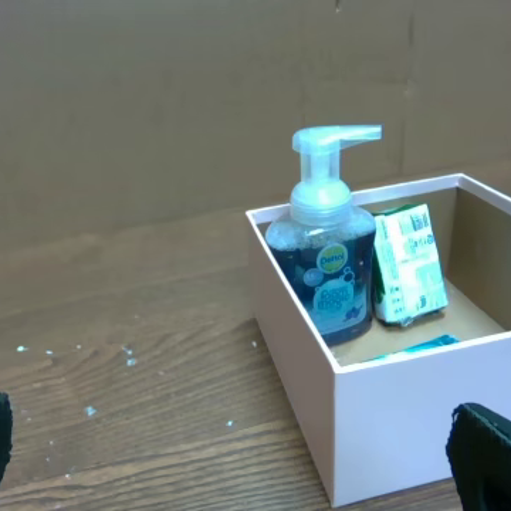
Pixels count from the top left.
Query: Which is the more distant of the bottle and the container?
Result: bottle
Query: How long is the packet, as best you can tell in cm? Leave out the unit.
Result: 9.1
